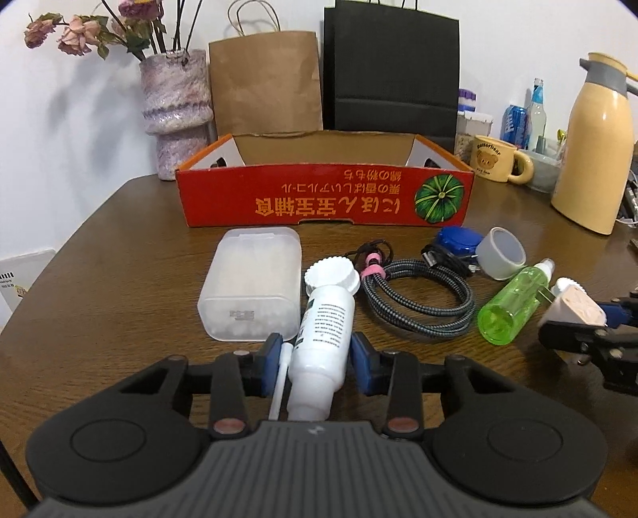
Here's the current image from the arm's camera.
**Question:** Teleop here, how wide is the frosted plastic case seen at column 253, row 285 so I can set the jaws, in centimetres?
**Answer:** 6.4

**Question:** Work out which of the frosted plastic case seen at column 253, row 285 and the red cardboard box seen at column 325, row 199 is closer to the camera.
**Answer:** frosted plastic case

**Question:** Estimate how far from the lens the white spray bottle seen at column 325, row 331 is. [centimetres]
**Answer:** 13.9

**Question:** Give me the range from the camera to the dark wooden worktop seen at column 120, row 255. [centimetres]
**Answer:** 28.3

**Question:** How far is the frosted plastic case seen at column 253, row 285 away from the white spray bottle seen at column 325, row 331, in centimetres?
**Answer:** 6.5

